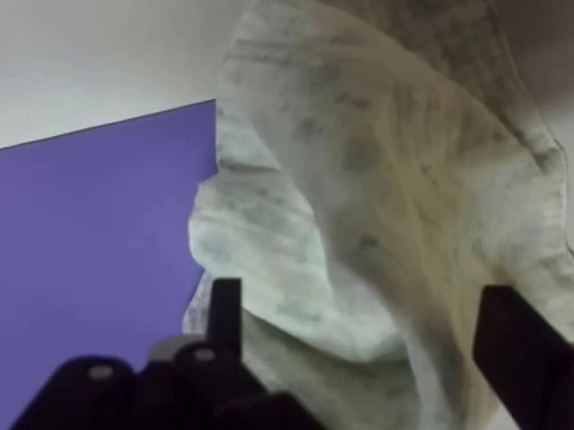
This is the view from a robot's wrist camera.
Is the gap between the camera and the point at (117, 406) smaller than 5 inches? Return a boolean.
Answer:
True
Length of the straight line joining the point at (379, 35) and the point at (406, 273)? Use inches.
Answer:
3.6 inches.
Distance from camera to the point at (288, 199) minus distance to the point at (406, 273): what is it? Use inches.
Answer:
1.9 inches.
